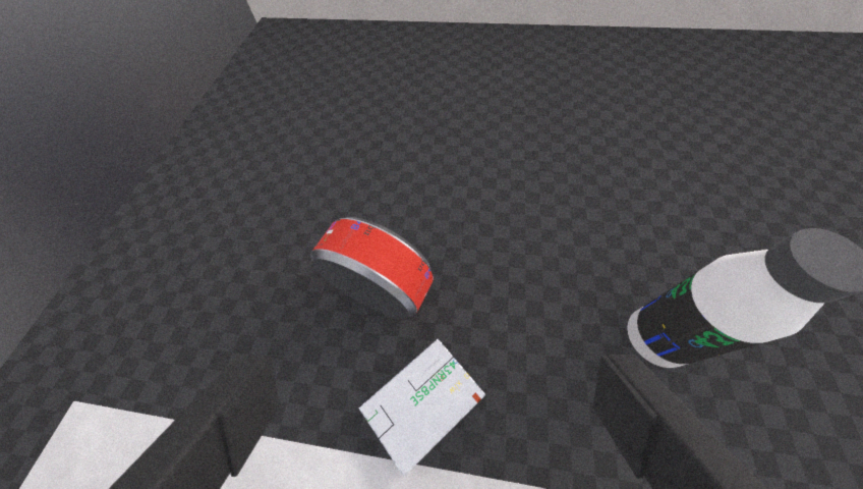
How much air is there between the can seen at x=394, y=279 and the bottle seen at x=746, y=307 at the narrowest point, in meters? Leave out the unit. 0.15
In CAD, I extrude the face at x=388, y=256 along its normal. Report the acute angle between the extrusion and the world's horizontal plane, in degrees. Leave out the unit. 62
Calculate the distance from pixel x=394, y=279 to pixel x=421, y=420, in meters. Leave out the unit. 0.09
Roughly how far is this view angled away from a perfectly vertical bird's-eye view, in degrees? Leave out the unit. 30
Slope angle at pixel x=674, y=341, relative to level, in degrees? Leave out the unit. 90
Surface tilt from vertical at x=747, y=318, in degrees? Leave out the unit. 21
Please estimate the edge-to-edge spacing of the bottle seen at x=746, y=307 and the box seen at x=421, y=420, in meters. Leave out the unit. 0.12
